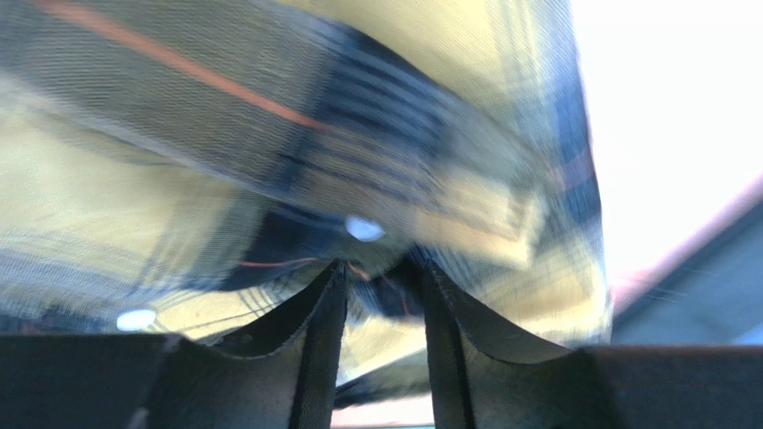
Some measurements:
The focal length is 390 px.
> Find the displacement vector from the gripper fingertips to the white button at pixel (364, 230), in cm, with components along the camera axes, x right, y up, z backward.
(-0.7, 1.5, 1.2)
